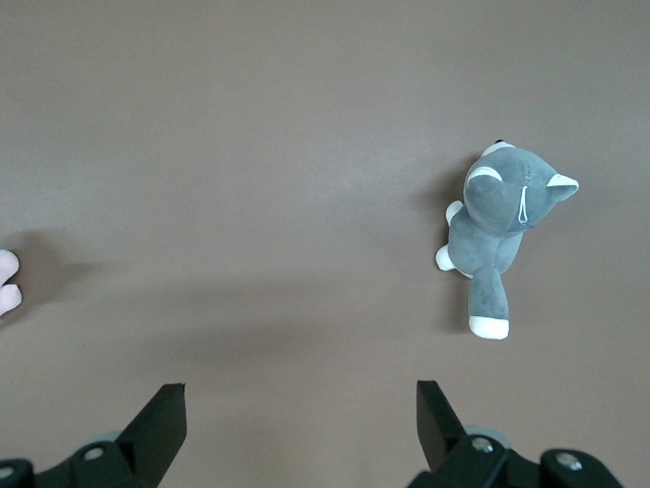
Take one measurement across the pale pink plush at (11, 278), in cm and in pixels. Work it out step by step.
Physical span ≈ 9.1 cm
Endpoints: (11, 252), (11, 310)
Span in pixels = 310 − 252 = 58 px
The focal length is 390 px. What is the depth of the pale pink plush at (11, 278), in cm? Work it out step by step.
Distance from the camera = focal length × physical span / span in pixels = 390 × 9.1 / 58 = 61.2 cm
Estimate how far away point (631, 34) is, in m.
0.620
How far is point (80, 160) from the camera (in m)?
0.616
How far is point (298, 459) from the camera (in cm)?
66.1
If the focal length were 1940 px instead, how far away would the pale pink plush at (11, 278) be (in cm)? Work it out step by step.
Distance from the camera = focal length × physical span / span in pixels = 1940 × 9.1 / 58 = 304.4 cm
